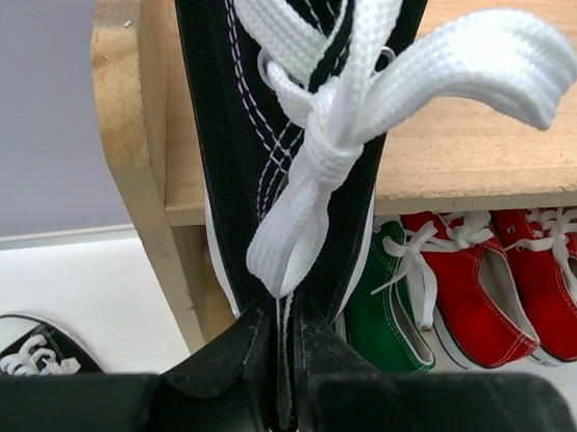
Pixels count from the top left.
Input: distance from fingertips to the shelf board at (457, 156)?
Output: 4.3 inches
Input: Please find the distance between the shelved shoe at (484, 330) and the gripper's fingertips.
Output: 9.3 inches
Input: Figure out the distance from the fingertips to the green shoe at (383, 333).
Output: 6.6 inches
